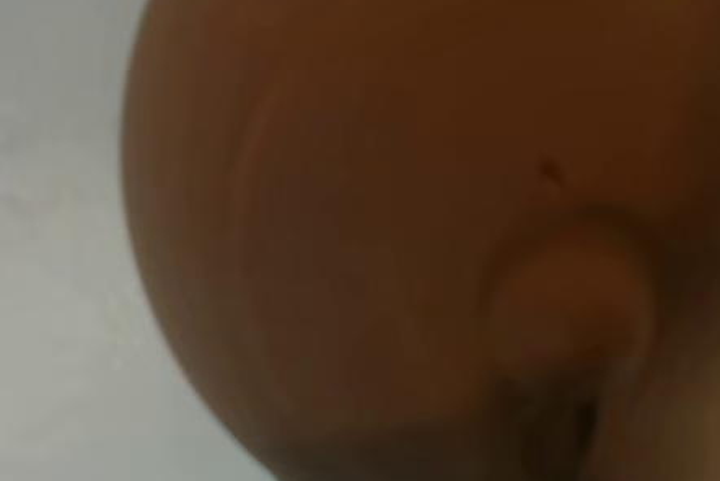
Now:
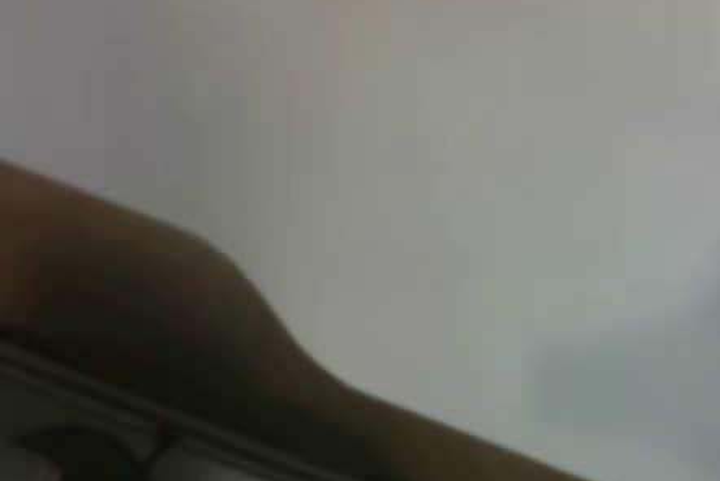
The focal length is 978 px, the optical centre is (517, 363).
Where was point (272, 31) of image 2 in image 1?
out of view
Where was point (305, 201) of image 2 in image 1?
out of view
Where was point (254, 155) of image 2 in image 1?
out of view
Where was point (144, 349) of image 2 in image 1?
out of view
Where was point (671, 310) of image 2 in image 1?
out of view
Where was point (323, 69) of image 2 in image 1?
out of view
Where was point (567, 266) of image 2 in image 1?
out of view
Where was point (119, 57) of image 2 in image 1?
out of view
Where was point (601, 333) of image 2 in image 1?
out of view
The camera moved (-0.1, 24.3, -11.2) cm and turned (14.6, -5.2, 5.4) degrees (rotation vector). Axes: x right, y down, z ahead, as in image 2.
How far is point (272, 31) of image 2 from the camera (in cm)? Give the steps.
Match in image 1: out of view, so can't triangulate
Depth ≈ 29.3 cm
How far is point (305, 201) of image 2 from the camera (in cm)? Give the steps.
Match in image 1: out of view, so can't triangulate
Depth ≈ 29.7 cm
